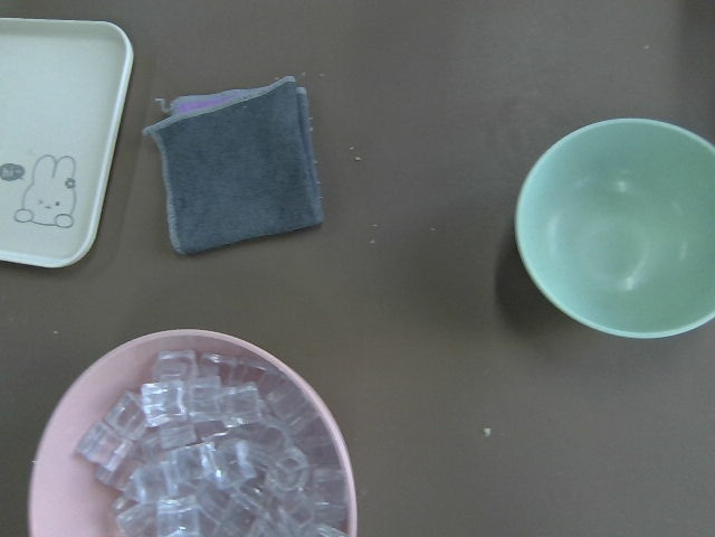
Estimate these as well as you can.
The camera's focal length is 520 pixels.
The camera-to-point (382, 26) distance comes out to 16.4 inches.
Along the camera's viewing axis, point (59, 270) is 17.4 inches out.
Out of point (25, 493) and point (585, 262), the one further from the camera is point (25, 493).
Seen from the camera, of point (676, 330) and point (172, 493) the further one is point (172, 493).
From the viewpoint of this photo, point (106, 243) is 17.2 inches away.
